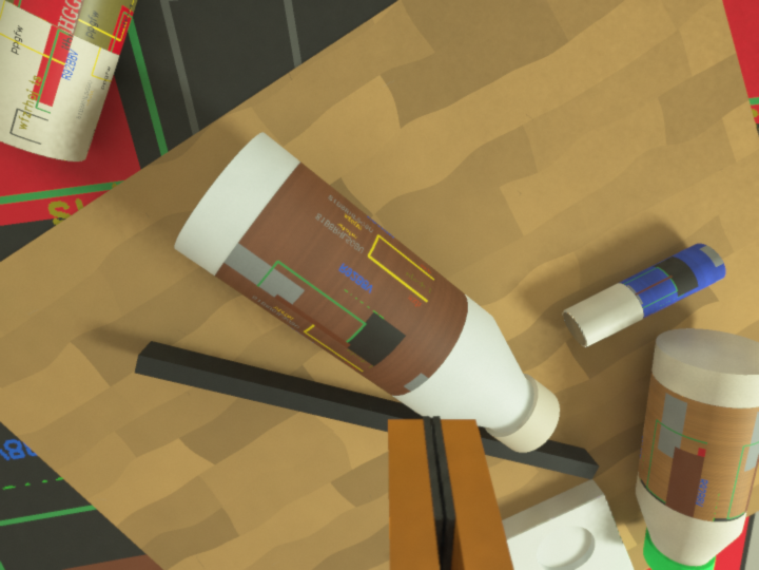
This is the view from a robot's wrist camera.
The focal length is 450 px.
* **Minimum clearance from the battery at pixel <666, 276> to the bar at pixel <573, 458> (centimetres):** 5.5
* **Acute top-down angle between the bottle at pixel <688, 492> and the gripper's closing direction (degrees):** 87
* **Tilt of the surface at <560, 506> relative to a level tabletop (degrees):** 90
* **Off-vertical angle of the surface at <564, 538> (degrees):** 90
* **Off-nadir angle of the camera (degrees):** 19
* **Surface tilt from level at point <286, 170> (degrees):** 59
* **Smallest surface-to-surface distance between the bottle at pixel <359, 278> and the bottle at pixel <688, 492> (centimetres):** 5.1
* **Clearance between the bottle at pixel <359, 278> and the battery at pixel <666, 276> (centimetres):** 2.5
